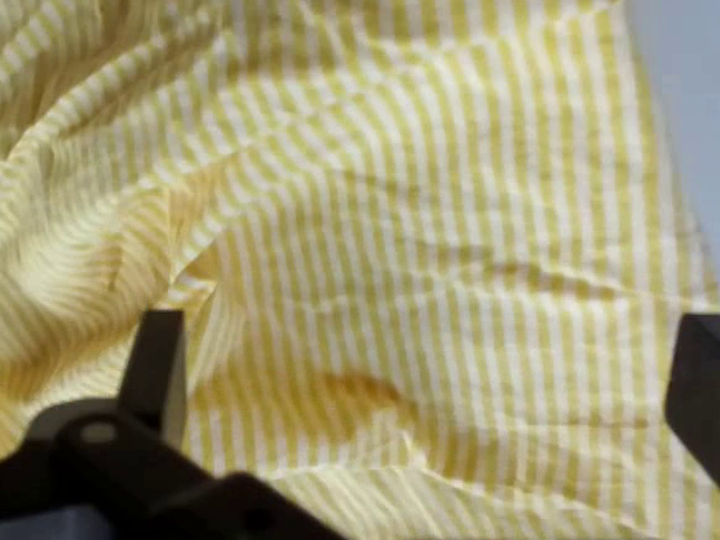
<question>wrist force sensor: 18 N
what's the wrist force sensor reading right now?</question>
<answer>18 N</answer>
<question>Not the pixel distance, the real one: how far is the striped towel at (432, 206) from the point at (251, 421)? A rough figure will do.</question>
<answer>I get 116 mm.</answer>
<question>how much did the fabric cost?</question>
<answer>can't tell from the photo</answer>
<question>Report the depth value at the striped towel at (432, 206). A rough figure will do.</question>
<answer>Close to 318 mm.</answer>
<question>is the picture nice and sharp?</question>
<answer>not really, it's a bit soft and blurry.</answer>
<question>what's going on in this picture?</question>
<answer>a wrinkled yellow and white striped cloth lies on a pale surface, with dark gripper fingers on either side of the view.</answer>
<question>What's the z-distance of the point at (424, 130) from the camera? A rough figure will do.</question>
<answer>The camera is 307 mm from the point at (424, 130).</answer>
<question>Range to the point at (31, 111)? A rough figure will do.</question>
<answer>343 mm.</answer>
